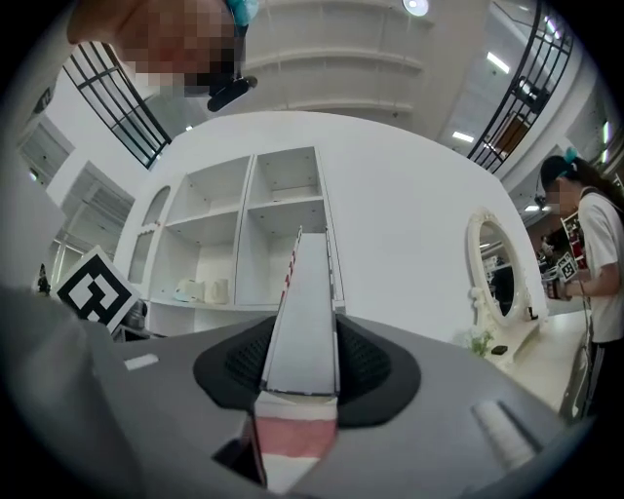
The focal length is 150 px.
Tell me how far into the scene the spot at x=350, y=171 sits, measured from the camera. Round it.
about 79 centimeters
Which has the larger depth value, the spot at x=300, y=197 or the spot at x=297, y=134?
the spot at x=297, y=134
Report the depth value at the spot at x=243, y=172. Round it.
about 67 centimeters
